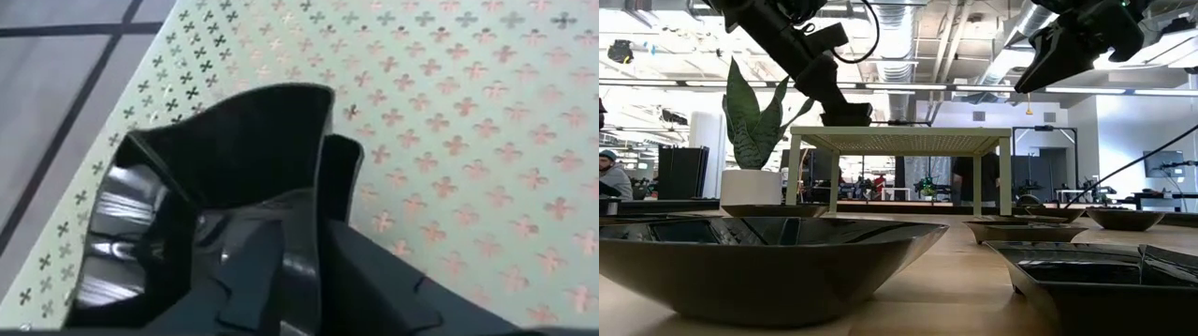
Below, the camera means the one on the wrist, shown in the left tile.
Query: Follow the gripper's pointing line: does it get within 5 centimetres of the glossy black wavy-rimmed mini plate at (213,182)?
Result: Yes
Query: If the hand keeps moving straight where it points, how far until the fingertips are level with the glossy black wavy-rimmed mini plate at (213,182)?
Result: 1.6 inches
